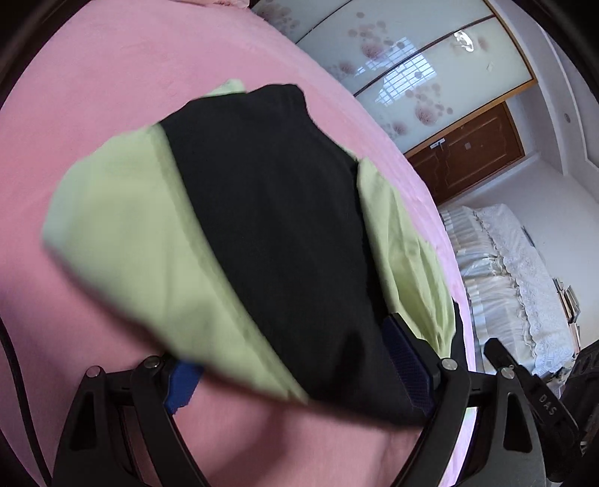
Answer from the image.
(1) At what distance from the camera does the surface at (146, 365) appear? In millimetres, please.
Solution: It's 64 mm away.
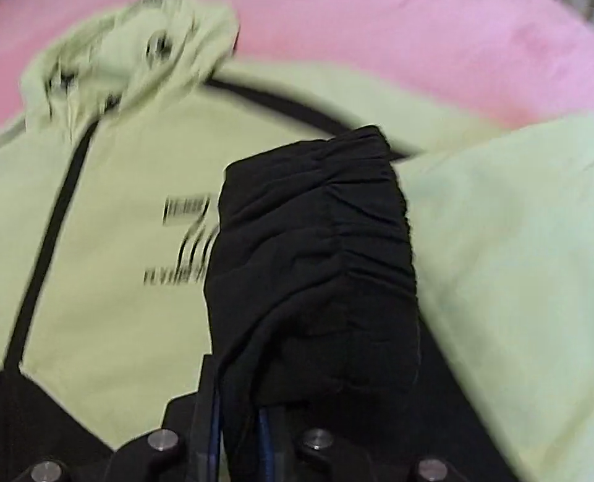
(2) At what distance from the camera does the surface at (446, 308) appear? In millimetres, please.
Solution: It's 168 mm away.
